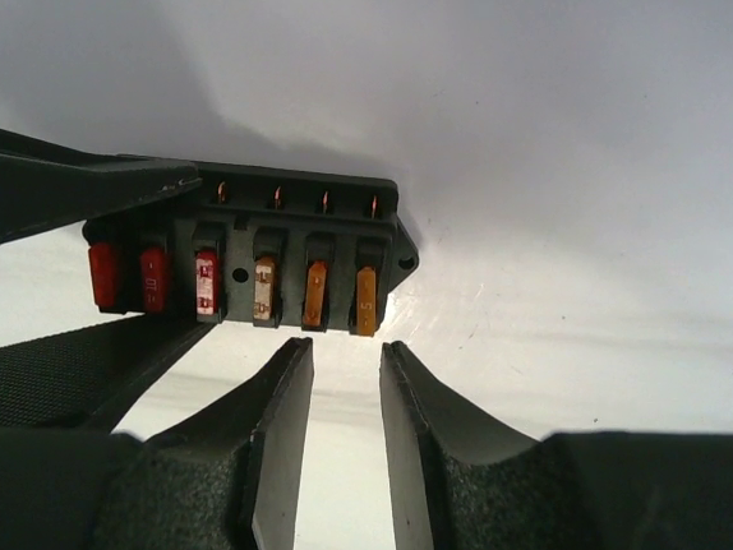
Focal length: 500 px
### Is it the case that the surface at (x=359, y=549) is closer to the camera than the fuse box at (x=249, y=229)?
no

